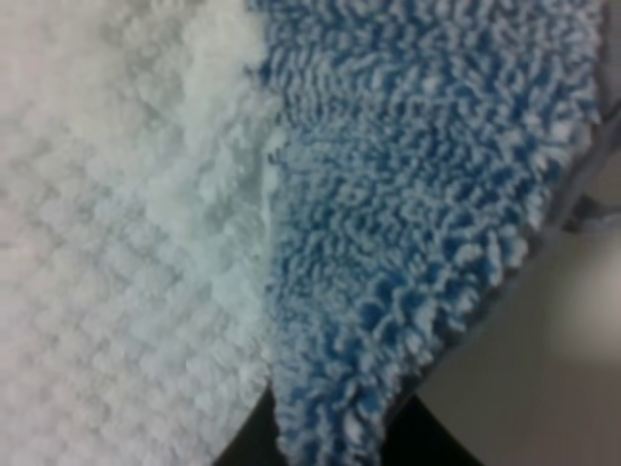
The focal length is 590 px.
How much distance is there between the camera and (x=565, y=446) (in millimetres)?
143

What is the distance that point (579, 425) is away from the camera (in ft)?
0.47

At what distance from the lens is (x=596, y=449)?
14.2cm

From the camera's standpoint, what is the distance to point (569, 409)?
5.57 inches

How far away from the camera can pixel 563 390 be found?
0.14m

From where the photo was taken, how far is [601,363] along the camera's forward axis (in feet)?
0.45
